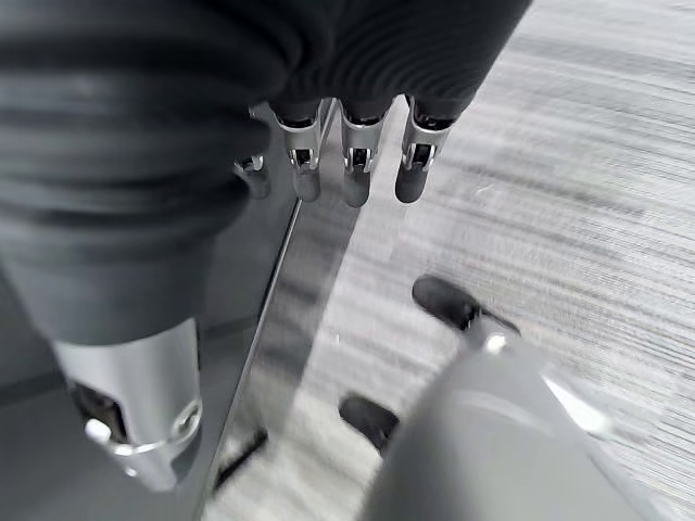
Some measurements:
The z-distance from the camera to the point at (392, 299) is 64 cm.
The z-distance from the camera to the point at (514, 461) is 17 cm.
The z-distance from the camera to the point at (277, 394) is 72 cm.
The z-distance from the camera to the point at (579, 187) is 54 cm.
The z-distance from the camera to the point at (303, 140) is 15 cm.
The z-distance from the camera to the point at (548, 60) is 55 cm.
